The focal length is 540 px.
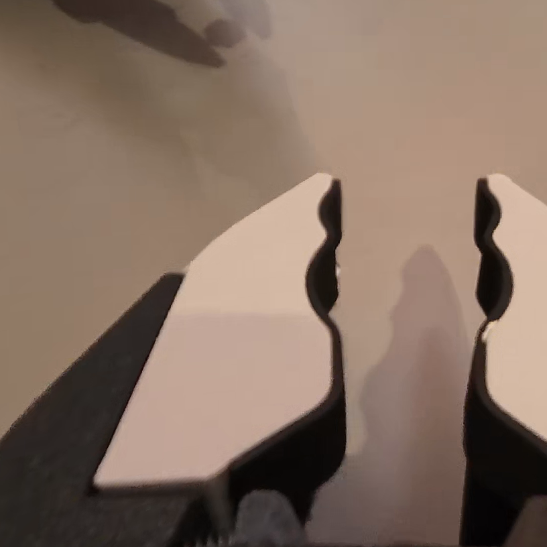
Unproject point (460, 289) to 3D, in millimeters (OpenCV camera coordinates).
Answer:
(69, 6, 189)

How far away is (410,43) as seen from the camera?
241mm

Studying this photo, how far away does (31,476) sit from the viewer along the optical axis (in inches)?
2.89

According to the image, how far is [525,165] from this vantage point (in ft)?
0.674

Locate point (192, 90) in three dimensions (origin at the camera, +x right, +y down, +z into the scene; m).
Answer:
(-0.032, -0.081, 0.244)

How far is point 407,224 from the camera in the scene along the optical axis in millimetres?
203

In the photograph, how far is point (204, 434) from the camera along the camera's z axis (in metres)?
0.073

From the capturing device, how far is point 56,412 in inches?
3.17

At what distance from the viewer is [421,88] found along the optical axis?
0.753 feet

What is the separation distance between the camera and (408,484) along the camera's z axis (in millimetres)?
167

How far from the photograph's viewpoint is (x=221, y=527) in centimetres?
7.1
